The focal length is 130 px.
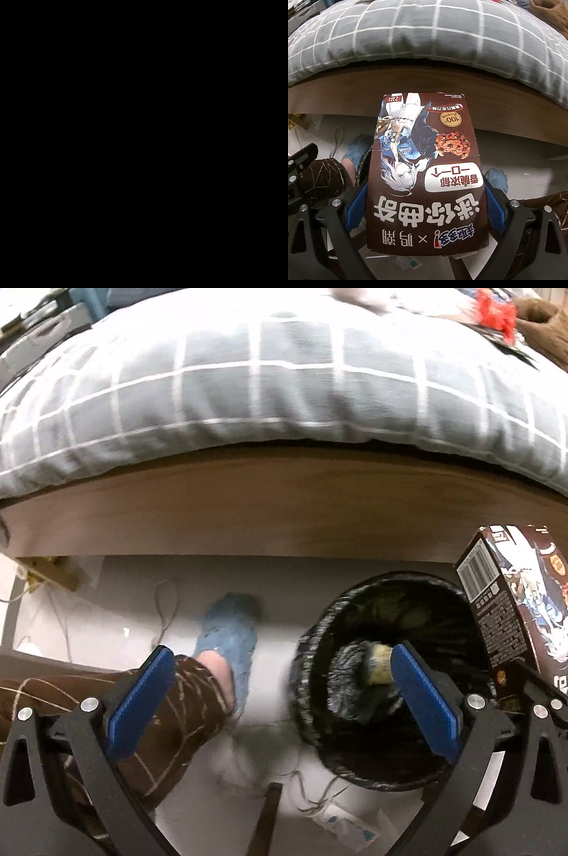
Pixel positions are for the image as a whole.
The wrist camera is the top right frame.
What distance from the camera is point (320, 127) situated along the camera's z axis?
2.079 ft

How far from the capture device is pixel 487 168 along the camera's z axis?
1.763 ft

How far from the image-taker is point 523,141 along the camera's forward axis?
1.867 feet

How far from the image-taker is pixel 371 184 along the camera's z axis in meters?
0.089

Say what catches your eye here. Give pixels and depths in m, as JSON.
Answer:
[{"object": "brown cookie box", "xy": [425, 172], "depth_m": 0.095}]

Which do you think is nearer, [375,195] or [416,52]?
[375,195]

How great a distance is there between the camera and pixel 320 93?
263mm

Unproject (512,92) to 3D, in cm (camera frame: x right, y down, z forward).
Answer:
(15.9, -8.8, 20.3)

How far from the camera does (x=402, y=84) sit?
0.234 m

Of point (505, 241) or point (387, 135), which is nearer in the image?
point (505, 241)

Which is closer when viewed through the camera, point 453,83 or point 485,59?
point 485,59

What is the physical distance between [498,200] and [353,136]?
2.237 feet

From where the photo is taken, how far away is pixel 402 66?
19.4 cm

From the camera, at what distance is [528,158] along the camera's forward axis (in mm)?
541

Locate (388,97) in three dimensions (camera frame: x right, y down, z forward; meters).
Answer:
(-0.041, -0.044, 0.129)

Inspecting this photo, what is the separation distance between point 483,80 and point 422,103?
136 mm

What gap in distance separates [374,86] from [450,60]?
6.57 inches

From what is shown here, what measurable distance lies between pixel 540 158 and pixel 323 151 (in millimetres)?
1219
